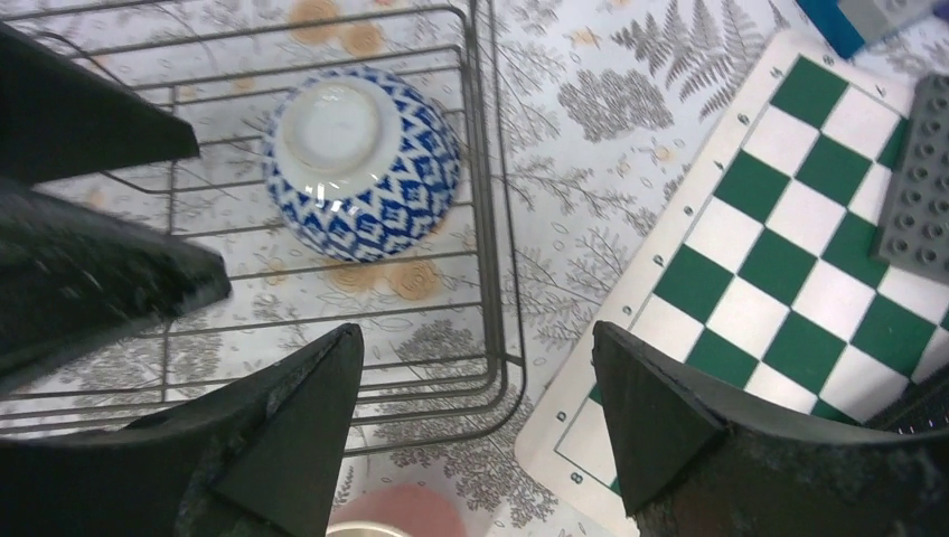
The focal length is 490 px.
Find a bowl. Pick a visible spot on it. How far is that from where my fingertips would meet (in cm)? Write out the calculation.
Where the fingertips would meet: pixel (476, 333), depth: about 14.9 cm
Bowl: pixel (360, 151), depth: about 24.3 cm
Ahead = object depth - fingertip depth = 24.3 - 14.9 = 9.4 cm
Right of the fingertips: about -5.9 cm
Down from the fingertips: about -8.0 cm
Distance = sqrt(ahead^2 + right^2 + down^2) = sqrt(9.4^2 + (-5.9)^2 + (-8.0)^2) = 13.7 cm
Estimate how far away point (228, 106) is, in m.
0.337
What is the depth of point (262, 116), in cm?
33.4
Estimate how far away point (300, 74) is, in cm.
33.9
